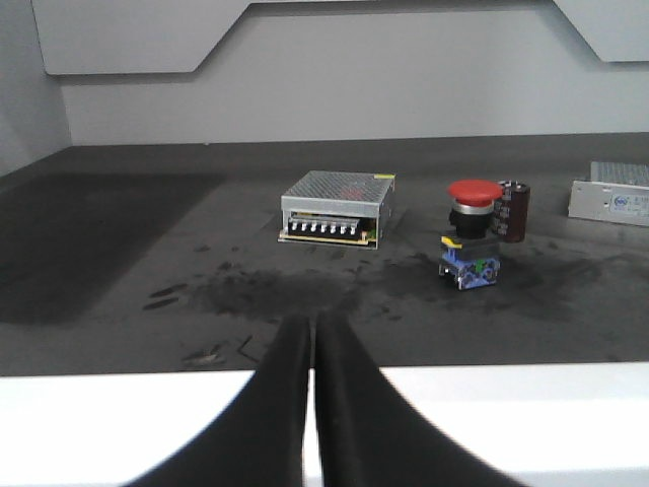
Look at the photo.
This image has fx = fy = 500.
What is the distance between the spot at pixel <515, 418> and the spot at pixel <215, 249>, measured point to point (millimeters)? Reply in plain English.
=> 314 mm
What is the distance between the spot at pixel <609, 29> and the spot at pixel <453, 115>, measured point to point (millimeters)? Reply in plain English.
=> 292 mm
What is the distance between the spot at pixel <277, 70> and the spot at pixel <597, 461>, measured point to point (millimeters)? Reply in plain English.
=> 831 mm
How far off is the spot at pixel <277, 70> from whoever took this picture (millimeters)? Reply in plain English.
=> The camera is 925 mm from the spot at pixel <277, 70>.
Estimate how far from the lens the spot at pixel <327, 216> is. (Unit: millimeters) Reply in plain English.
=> Estimated at 478 mm.
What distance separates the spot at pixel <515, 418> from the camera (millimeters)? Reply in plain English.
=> 225 mm from the camera.
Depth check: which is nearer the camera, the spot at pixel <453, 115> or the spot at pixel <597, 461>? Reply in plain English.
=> The spot at pixel <597, 461> is closer to the camera.
